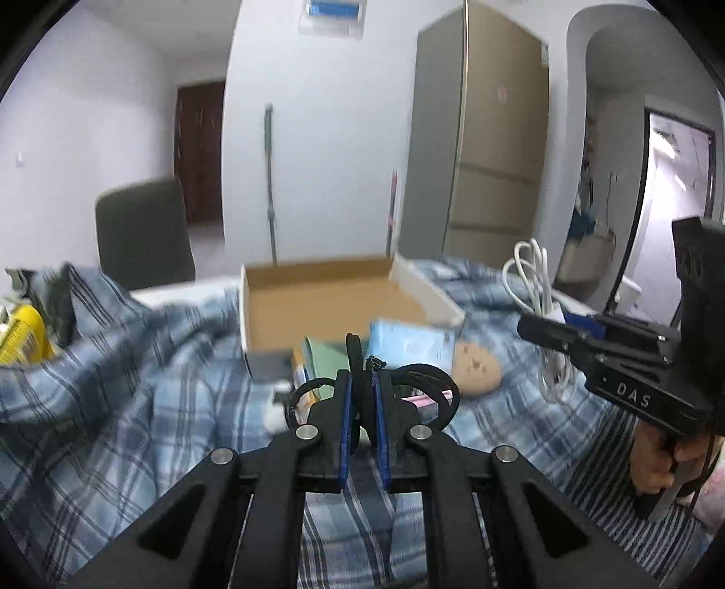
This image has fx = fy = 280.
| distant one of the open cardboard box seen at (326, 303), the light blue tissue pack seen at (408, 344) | The open cardboard box. |
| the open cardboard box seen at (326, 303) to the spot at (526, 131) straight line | 121 cm. |
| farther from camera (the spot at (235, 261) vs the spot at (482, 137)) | The spot at (235, 261). |
